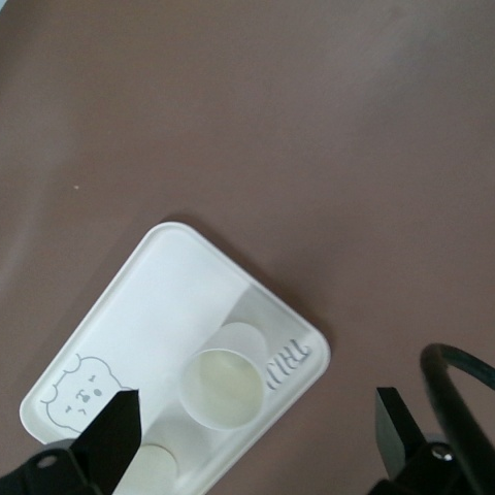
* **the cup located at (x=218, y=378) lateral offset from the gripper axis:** 4.6 cm to the left
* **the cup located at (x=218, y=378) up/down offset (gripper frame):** 7.8 cm down
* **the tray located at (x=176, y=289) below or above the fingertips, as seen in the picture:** above
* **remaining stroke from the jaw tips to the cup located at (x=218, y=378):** 18.4 cm
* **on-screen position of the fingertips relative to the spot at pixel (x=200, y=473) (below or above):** above
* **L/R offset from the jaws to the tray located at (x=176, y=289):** 9.4 cm to the left
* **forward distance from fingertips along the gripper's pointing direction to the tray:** 23.7 cm
